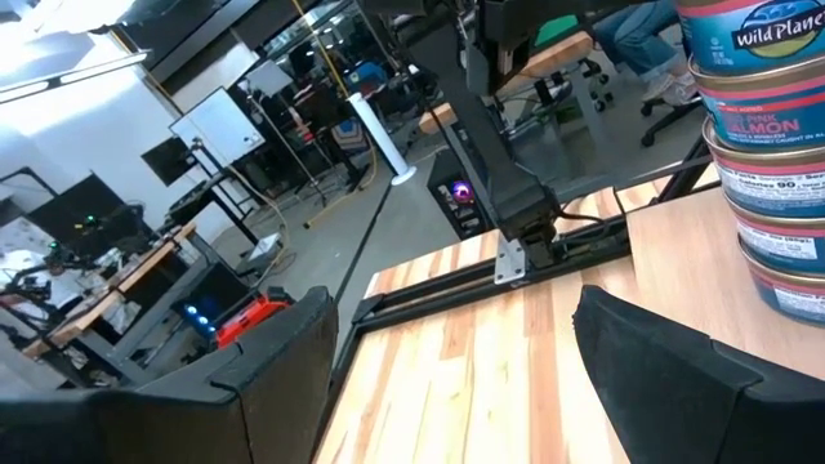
> Report the depth value at the can located at (766, 105).
18.1 cm
> What is the up/down distance the TCP must travel in the tool frame to align with the can located at (766, 105)?
4.8 cm up
> how much to nudge the hand left or right for the can located at (766, 105)
14.3 cm right
